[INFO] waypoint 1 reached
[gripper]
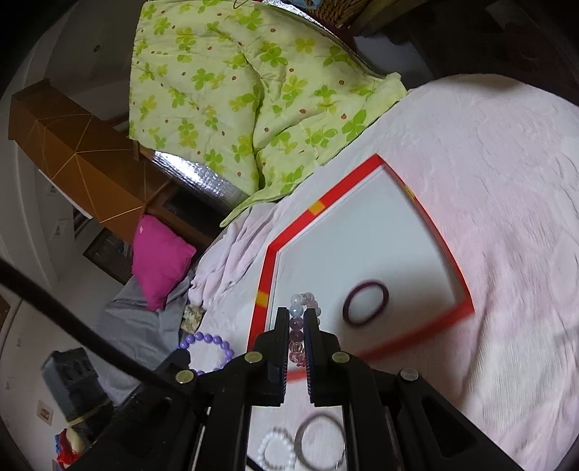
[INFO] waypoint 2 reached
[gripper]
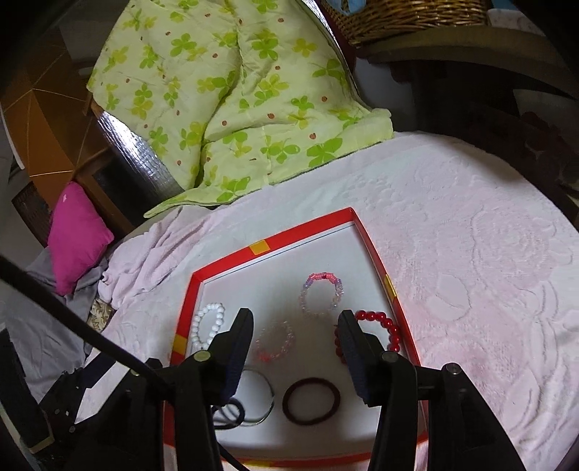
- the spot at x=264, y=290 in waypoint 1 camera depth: 364mm
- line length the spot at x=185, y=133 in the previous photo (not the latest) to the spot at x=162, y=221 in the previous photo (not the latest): 424mm
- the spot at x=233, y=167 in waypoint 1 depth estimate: 847mm
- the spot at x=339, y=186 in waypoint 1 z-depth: 340mm
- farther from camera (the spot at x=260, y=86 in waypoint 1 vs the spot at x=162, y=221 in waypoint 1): the spot at x=162, y=221 in waypoint 1
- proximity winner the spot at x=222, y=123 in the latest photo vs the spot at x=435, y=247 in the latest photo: the spot at x=435, y=247 in the latest photo
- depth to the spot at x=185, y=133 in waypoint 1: 790mm
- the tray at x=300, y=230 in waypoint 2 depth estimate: 295mm
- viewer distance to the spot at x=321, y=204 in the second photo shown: 360mm
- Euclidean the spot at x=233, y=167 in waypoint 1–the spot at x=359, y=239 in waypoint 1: 752mm
